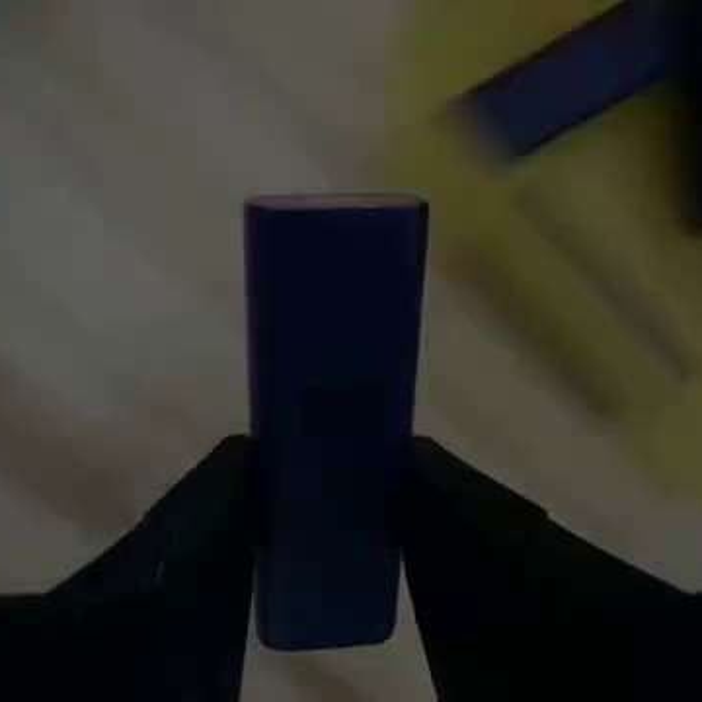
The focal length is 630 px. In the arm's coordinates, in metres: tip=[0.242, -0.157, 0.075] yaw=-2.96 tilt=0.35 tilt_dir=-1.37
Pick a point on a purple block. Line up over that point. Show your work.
Purple block: pixel (336, 392)
Where the gripper would land: (327, 462)
Offset right in the image: about -0.002 m
Offset up in the image: about 0.014 m
Image right, in the arm's axes = (cos(yaw), sin(yaw)) = (cos(-2.96), sin(-2.96)) = (-0.984, -0.181)
Image up, in the arm's axes = (-sin(yaw), cos(yaw)) = (0.181, -0.984)
Move = offset right * image right + offset up * image up = -0.002 * (-0.984, -0.181) + 0.014 * (0.181, -0.984) = (0.005, -0.013) m
Target = tip + move = (0.242, -0.157) + (0.005, -0.013) = (0.247, -0.170) m
Length of the move = sqrt(0.005^2 + (-0.013)^2) = 0.014 m
Lined up already (within 0.02 m)? 0.014 < 0.02, so yes
